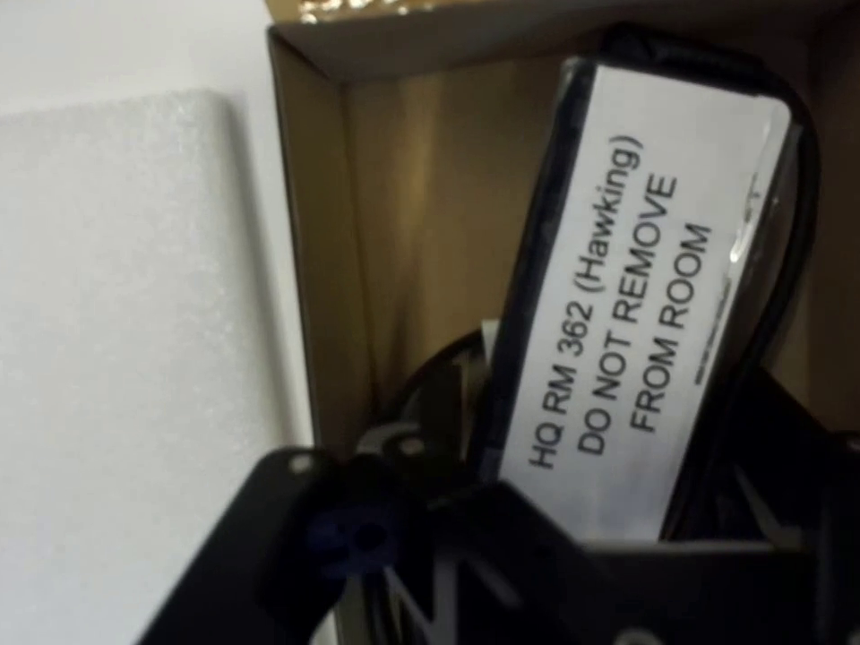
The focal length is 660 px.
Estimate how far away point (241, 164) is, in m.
0.17
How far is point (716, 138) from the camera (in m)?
0.13
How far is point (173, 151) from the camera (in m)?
0.17
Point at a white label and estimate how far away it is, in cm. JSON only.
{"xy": [679, 146], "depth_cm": 12.9}
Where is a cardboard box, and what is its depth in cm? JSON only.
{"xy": [417, 86], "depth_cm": 16.1}
